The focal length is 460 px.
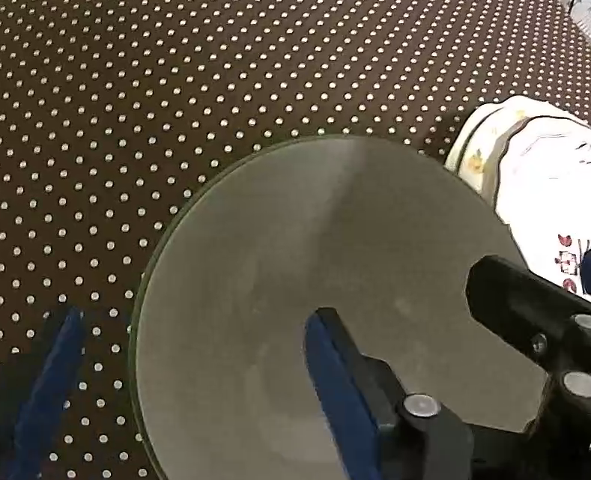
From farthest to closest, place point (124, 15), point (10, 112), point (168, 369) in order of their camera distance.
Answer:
1. point (124, 15)
2. point (10, 112)
3. point (168, 369)

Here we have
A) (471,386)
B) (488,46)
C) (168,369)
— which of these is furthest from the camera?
(488,46)

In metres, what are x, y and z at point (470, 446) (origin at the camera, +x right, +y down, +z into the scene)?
(0.031, 0.035, 0.068)

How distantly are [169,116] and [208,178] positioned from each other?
0.148 feet

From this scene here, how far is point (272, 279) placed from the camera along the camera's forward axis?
13.8 cm

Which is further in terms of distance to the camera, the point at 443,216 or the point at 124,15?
the point at 124,15

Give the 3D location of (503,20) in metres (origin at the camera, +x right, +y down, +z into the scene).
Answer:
(0.209, -0.195, 0.370)

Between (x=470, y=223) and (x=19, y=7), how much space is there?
0.311m

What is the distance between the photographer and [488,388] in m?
0.132

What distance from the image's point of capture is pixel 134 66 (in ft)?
0.829

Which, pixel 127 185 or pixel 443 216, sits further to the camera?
pixel 127 185

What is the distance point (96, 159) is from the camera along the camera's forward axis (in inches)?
8.86

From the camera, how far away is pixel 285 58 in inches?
11.05

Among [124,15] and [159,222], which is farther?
[124,15]

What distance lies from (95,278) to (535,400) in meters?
0.191

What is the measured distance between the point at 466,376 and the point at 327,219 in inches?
2.70

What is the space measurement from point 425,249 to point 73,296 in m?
0.157

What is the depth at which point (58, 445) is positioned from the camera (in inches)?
6.81

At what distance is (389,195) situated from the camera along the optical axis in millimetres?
145

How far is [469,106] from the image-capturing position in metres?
0.307

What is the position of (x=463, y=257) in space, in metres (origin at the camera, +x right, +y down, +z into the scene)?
(0.055, 0.006, 0.142)

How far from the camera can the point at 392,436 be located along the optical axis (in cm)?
7.5

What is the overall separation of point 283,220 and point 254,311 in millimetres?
28
